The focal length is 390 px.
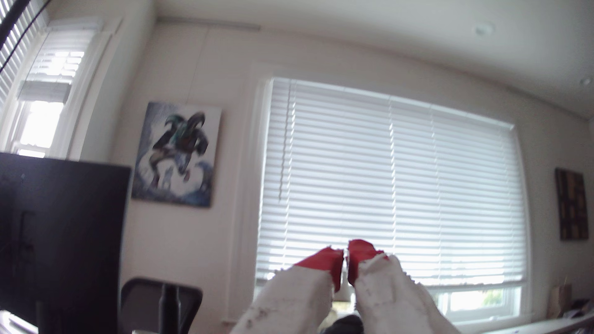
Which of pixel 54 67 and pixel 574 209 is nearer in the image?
pixel 54 67

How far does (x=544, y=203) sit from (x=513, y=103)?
0.679 m

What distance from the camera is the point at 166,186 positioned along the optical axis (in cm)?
149.8

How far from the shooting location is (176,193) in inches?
58.89

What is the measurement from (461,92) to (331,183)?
3.319 ft

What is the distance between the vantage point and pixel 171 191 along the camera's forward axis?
4.898 ft

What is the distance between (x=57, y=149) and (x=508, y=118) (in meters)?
2.431

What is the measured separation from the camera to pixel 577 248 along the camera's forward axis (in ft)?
5.930

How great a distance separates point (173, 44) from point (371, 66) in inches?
41.76

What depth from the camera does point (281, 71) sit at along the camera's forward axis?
182.6 centimetres

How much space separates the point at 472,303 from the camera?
1.581 metres

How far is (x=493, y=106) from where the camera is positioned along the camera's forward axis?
2048mm

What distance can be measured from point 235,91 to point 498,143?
4.783 ft

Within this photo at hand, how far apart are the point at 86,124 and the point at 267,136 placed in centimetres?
82.3

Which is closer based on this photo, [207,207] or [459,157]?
[207,207]

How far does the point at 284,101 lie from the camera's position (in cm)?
177.0

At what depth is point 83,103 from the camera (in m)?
1.336

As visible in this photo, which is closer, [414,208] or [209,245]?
[209,245]

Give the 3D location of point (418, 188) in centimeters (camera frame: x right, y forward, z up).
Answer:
(49.7, 172.6, -6.3)

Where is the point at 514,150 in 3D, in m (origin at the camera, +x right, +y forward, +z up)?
(1.196, 1.957, 0.147)

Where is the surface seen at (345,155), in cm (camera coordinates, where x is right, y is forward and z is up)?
(15.0, 171.8, 8.8)
